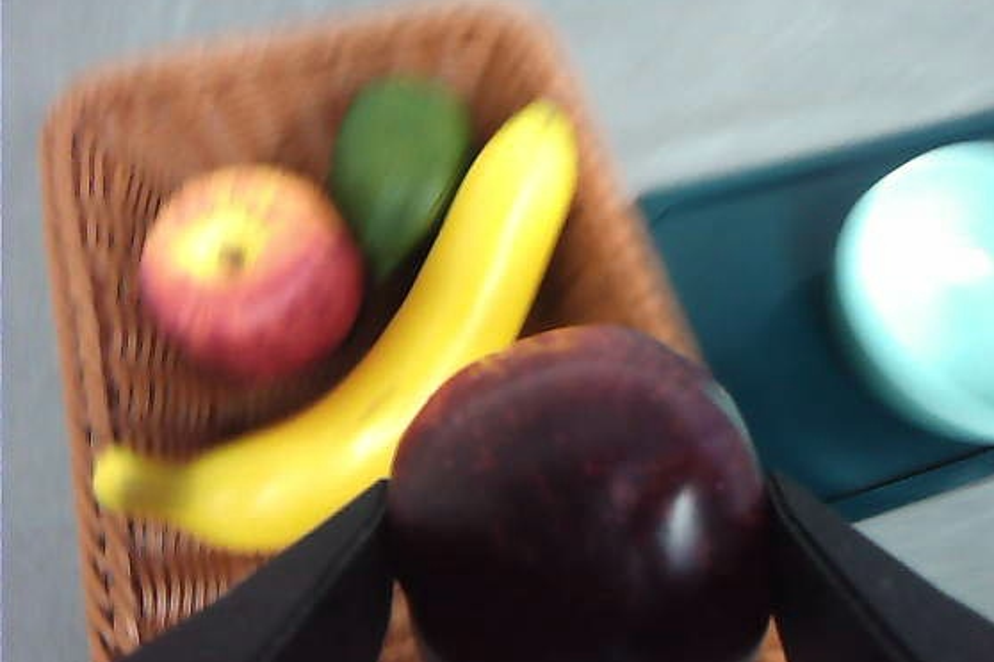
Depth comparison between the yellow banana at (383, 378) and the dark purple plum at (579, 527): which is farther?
the yellow banana
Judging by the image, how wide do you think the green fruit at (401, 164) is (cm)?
4.7 centimetres
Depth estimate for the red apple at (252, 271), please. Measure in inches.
10.4 inches
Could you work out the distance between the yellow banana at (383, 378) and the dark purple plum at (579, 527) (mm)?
196 millimetres
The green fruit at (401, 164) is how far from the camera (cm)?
29.6 centimetres
